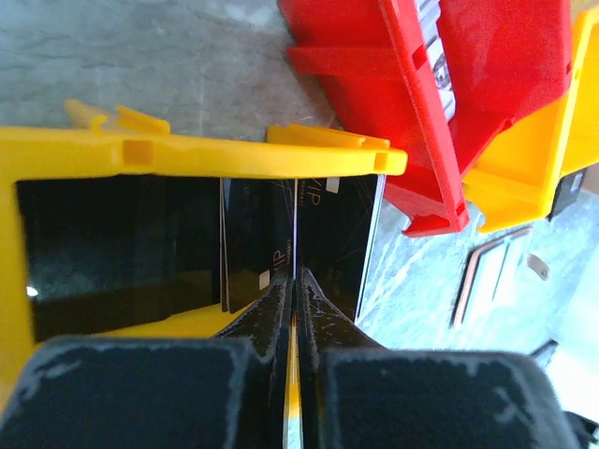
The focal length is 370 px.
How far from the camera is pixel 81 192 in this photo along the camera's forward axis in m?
0.146

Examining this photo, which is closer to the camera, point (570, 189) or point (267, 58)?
point (267, 58)

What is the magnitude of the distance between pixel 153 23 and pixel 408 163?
137mm

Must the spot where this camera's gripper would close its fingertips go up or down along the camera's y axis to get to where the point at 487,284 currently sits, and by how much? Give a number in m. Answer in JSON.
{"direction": "down", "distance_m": 0.052}

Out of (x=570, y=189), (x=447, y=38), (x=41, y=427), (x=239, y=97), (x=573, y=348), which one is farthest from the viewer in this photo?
(x=573, y=348)

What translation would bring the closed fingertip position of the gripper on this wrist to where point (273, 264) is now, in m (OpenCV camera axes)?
(-0.015, 0.003, 0.060)

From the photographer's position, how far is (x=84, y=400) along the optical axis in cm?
3.1

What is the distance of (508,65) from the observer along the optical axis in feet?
0.750

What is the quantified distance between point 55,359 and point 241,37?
170mm

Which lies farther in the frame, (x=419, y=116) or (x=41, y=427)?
(x=419, y=116)

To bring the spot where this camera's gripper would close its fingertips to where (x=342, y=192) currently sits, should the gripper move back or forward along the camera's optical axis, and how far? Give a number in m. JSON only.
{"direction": "forward", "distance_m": 0.024}

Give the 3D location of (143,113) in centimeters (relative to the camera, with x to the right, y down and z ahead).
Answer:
(-6.7, -4.9, 15.7)

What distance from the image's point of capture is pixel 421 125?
0.154m

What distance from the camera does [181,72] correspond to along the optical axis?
16.0 cm

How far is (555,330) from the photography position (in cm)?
83.6

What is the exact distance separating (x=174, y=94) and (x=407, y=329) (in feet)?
1.044

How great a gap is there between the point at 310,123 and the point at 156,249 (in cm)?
10.9

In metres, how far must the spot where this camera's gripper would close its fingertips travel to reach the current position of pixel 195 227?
0.065

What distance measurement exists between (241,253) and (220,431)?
0.167m

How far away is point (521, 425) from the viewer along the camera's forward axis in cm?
3.0

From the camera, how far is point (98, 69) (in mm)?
141

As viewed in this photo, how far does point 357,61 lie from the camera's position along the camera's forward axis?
0.151 m

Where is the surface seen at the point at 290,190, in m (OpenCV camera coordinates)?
(-0.004, -0.019, 0.189)

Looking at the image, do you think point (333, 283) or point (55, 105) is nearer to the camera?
point (55, 105)

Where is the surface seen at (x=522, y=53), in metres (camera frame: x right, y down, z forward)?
(0.134, -0.103, 0.216)

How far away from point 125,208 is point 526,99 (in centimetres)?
25.1

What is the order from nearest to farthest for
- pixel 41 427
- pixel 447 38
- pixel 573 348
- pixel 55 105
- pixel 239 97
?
pixel 41 427, pixel 55 105, pixel 239 97, pixel 447 38, pixel 573 348
